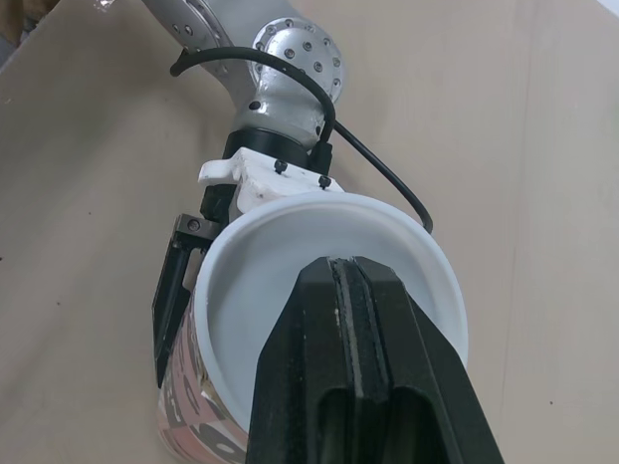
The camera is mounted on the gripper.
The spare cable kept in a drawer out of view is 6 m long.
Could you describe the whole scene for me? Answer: A black gripper in the foreground points at a round white container with a pinkish patterned side, which stands on a plain beige surface. Behind it, a silver robot arm with a white bracket, a dark gripper and a black cable reaches in from the top.
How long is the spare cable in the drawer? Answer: 6 m
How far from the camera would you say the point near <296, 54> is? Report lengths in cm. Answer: 20.5 cm
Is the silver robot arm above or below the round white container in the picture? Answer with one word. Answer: Above
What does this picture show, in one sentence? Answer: It shows a black gripper over a round white container, with a second, silver robot arm reaching in beside it.
